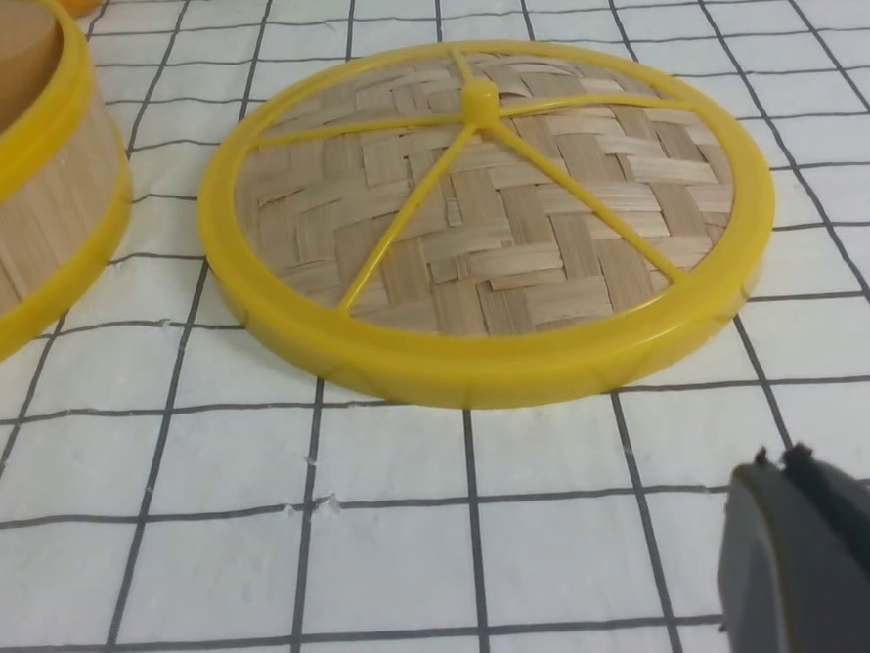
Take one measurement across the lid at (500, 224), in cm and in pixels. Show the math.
True size ≈ 21.1 cm
Edges: (198, 224), (772, 224)
Size in the image = 772 - 198 = 574 px
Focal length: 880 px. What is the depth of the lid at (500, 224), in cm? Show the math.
Distance from the camera = focal length · true size / size in the image = 880 · 21.1 / 574 = 32.3 cm
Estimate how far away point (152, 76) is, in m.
0.459
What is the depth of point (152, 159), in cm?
40.2
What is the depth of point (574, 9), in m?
0.491
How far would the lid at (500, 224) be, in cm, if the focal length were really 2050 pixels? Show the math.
Distance from the camera = focal length · true size / size in the image = 2050 · 21.1 / 574 = 75.4 cm
